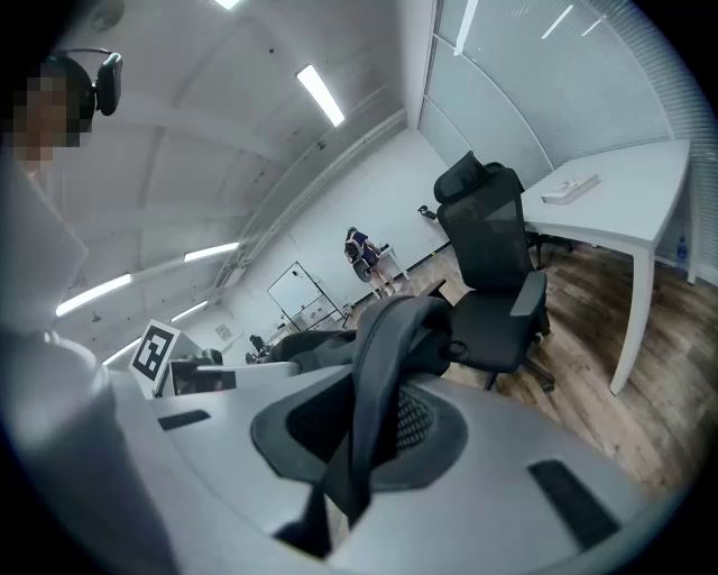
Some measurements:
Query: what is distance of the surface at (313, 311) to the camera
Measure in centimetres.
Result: about 404.7 centimetres
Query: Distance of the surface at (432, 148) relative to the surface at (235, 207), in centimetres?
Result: about 440.5 centimetres
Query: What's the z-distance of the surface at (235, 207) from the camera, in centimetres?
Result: about 308.4 centimetres
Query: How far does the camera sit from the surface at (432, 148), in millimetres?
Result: about 2736 millimetres
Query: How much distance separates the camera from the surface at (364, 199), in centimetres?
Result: about 345.4 centimetres
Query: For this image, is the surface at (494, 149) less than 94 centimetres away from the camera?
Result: nope
